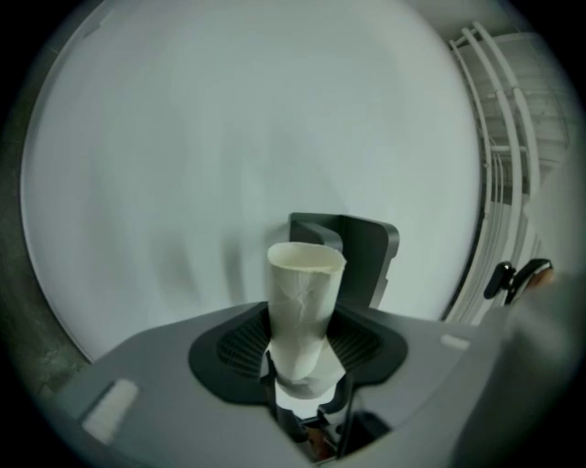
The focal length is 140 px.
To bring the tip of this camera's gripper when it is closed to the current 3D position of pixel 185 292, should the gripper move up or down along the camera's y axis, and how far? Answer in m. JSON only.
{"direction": "down", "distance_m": 0.029}

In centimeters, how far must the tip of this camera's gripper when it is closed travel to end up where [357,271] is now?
8.7

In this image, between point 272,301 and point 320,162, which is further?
point 320,162

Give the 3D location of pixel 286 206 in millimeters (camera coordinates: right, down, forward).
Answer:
(-10, -34, 170)

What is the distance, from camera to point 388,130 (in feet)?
0.60

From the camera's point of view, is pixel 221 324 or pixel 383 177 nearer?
pixel 221 324

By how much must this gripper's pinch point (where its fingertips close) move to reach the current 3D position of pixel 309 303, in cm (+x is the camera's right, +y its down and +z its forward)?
(0.0, -1.7, -4.2)

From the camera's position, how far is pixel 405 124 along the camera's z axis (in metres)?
0.19

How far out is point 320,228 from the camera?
13.5cm

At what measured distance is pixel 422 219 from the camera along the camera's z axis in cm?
24.5

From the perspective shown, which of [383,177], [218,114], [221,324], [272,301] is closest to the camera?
[221,324]

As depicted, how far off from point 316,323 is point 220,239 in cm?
14.1

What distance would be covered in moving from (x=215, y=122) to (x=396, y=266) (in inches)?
15.26

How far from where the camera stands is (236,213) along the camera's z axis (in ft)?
0.51

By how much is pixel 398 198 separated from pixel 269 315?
272 millimetres

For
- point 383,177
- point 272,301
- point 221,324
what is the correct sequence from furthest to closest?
point 383,177, point 272,301, point 221,324

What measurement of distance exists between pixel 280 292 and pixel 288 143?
0.547 feet

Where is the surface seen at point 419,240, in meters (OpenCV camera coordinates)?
(0.292, 0.017, 0.256)

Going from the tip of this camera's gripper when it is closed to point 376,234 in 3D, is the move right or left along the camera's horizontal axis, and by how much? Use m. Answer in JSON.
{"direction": "right", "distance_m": 0.080}

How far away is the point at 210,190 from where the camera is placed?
0.469ft

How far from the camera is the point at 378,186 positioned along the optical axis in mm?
197

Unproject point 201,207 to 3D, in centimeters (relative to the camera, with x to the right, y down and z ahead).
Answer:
(-10.9, -3.0, 14.4)

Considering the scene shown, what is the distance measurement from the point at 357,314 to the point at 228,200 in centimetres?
16.4

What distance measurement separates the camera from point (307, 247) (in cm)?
8.9

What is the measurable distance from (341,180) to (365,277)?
0.431 ft

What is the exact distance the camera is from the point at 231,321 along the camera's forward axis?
5.9 centimetres

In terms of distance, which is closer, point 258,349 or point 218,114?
point 258,349
